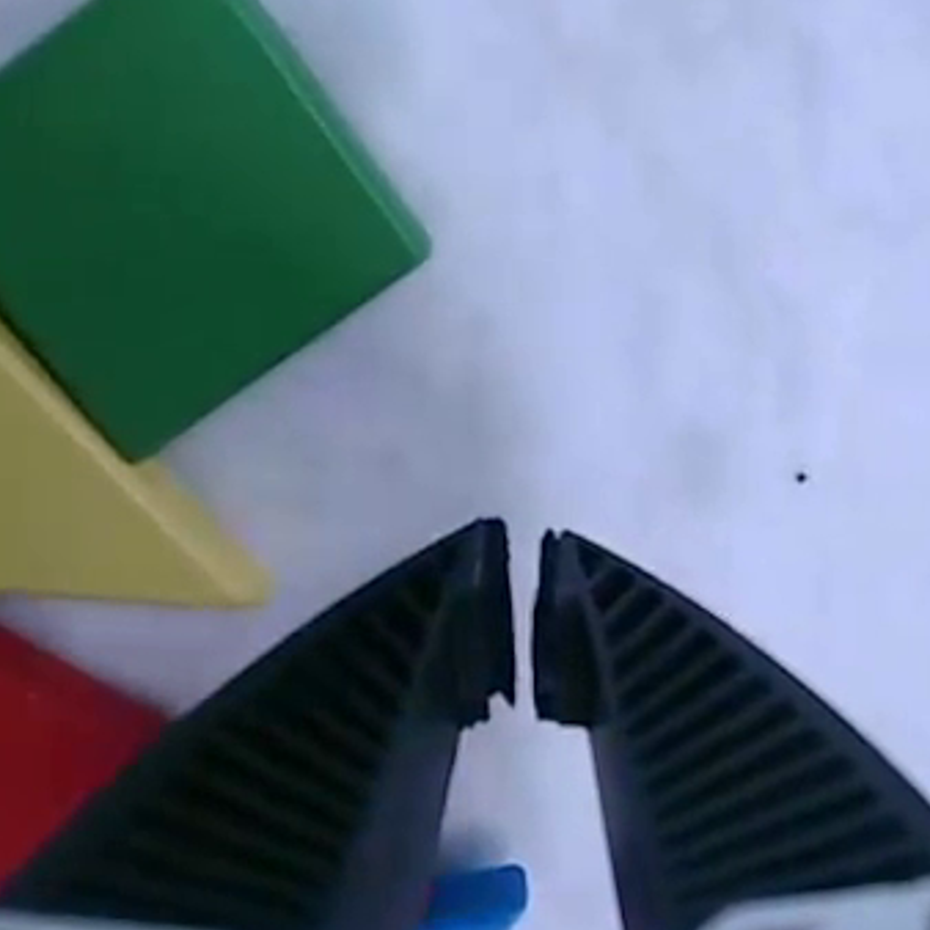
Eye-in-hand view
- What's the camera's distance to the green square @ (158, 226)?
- Around 11.4cm.
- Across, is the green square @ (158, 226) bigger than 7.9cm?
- No.
